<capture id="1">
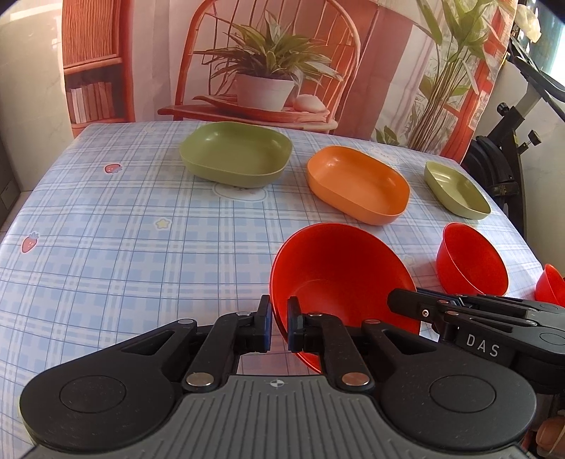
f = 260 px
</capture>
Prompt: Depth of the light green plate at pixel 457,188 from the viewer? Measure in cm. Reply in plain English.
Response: The light green plate at pixel 457,188 appears at a camera distance of 47.0 cm.

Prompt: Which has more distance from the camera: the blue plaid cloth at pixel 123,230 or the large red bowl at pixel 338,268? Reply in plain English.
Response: Comparing the blue plaid cloth at pixel 123,230 and the large red bowl at pixel 338,268, the more distant object is the blue plaid cloth.

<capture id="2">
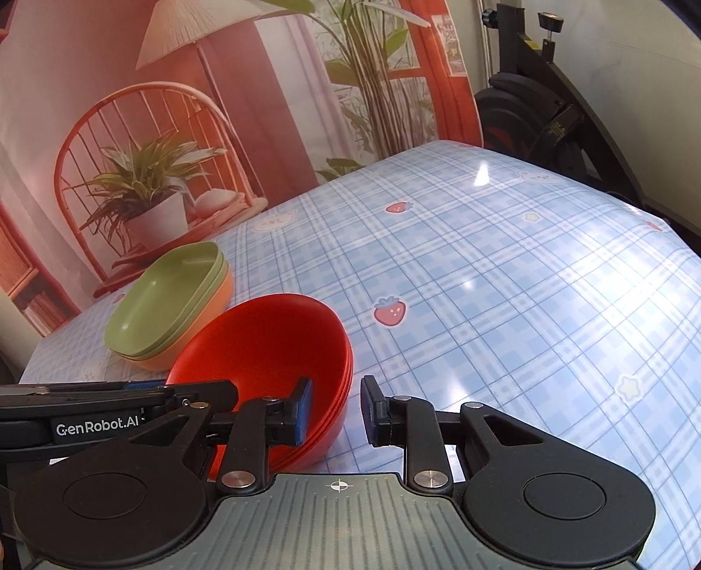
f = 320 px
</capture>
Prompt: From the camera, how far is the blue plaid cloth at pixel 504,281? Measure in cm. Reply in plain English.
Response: The blue plaid cloth at pixel 504,281 appears at a camera distance of 23.0 cm.

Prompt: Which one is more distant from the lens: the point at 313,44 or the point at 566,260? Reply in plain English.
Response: Comparing the point at 313,44 with the point at 566,260, the object at greater depth is the point at 313,44.

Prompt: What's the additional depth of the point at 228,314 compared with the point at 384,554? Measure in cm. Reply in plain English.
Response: Behind the point at 384,554, at a greater camera distance, sits the point at 228,314, by 15.1 cm.

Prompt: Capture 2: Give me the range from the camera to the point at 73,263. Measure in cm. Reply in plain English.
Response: From the lens, the point at 73,263 is about 57.6 cm away.

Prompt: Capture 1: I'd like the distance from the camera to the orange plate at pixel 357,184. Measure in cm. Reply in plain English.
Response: Seen from the camera, the orange plate at pixel 357,184 lies at a depth of 38.1 cm.

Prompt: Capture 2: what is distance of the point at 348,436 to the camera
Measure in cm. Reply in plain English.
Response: The point at 348,436 lies at roughly 18.4 cm from the camera.

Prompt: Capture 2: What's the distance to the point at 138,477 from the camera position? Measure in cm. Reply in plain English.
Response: The estimated depth of the point at 138,477 from the camera is 5.1 cm.

